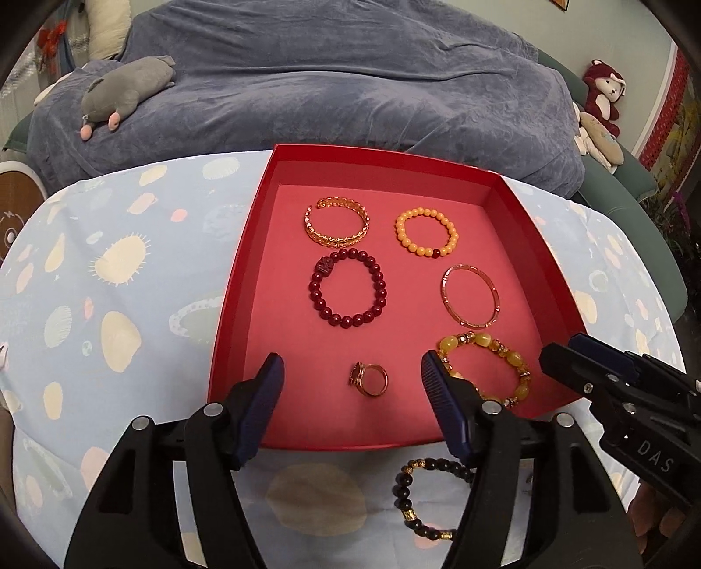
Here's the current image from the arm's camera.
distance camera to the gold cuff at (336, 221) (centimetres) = 23.2
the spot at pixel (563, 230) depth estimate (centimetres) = 30.2
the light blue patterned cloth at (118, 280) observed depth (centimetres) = 16.7
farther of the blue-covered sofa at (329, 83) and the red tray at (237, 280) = blue-covered sofa
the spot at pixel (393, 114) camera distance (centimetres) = 62.2
